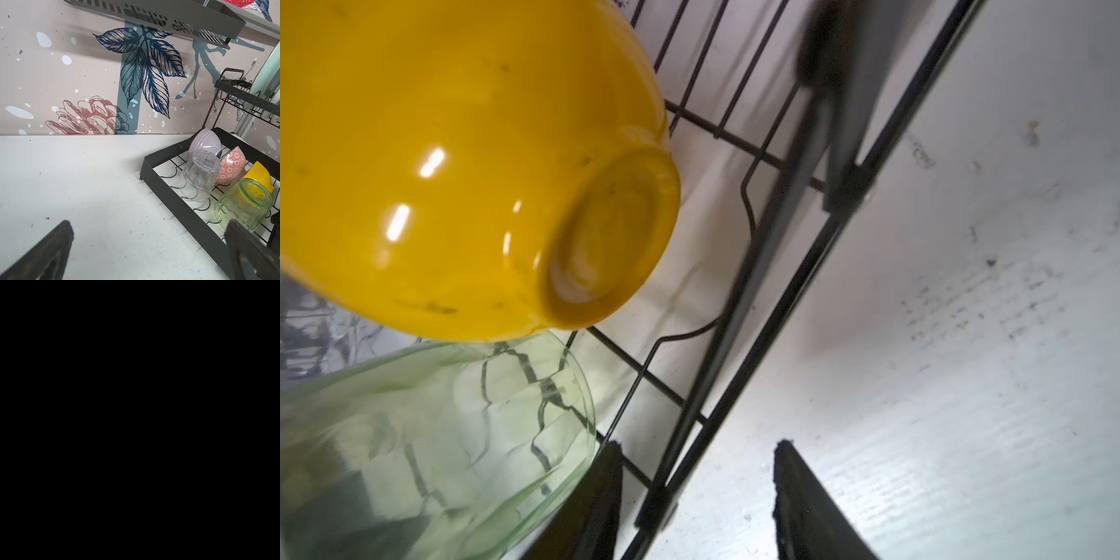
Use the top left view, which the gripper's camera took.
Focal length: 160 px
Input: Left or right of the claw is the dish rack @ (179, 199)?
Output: It's right for the dish rack @ (179, 199).
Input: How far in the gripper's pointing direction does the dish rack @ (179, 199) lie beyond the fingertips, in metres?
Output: Close to 0.178 m.
